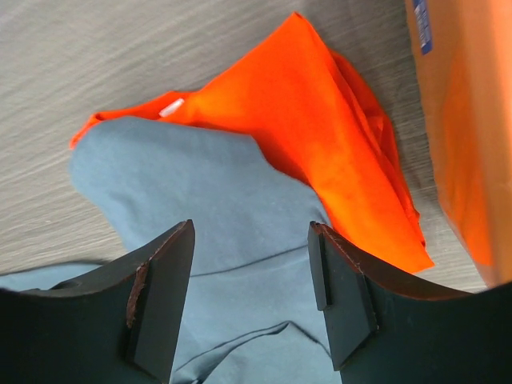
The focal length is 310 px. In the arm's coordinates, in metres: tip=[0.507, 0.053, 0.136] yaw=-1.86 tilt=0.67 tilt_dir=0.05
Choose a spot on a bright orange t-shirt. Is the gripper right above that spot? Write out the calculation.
Bright orange t-shirt: pixel (294, 95)
Going straight down, the gripper lands at: (282, 190)
Offset right in the picture ≈ 0.007 m
Offset up in the picture ≈ 0.065 m
Picture right, in the arm's axes = (cos(yaw), sin(yaw)) = (cos(-1.86), sin(-1.86)) = (-0.285, -0.958)
Picture up, in the arm's axes = (-sin(yaw), cos(yaw)) = (0.958, -0.285)
Move = offset right * picture right + offset up * picture up = 0.007 * (-0.285, -0.958) + 0.065 * (0.958, -0.285) = (0.060, -0.025) m
Goal = tip + move = (0.507, 0.053) + (0.060, -0.025) = (0.567, 0.028) m
Distance to move = sqrt(0.060^2 + (-0.025)^2) = 0.065 m
Lined up (within 0.02 m)? 0.065 >= 0.02, so no
